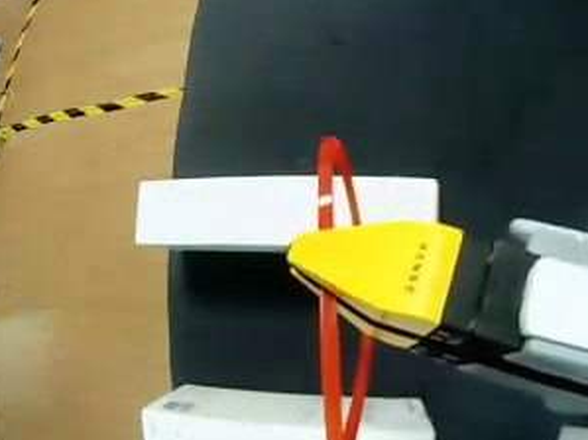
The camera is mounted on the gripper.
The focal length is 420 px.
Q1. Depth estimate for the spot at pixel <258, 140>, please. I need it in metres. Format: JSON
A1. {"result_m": 0.494}

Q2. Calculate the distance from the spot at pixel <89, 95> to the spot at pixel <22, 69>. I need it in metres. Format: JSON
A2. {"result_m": 0.594}

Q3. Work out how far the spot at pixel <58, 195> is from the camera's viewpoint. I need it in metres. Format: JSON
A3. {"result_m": 1.467}

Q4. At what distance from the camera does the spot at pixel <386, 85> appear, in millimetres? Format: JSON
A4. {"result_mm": 478}

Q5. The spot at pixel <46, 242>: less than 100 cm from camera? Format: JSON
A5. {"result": false}

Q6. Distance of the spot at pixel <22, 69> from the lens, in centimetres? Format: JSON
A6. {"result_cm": 165.5}

